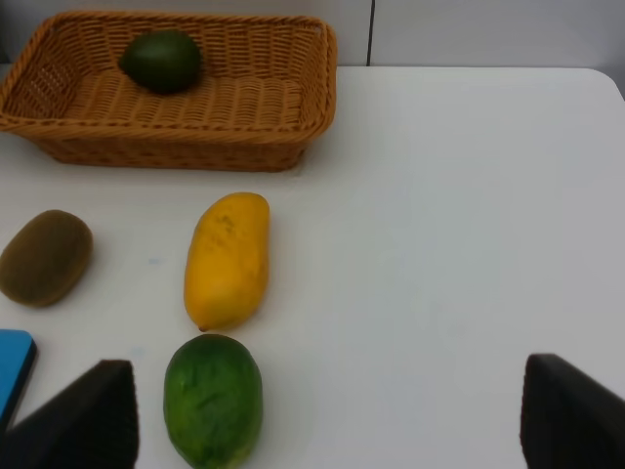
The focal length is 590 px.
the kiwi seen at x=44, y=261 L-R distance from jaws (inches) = 8 to the left
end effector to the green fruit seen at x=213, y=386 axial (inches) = 7
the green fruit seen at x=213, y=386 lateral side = left
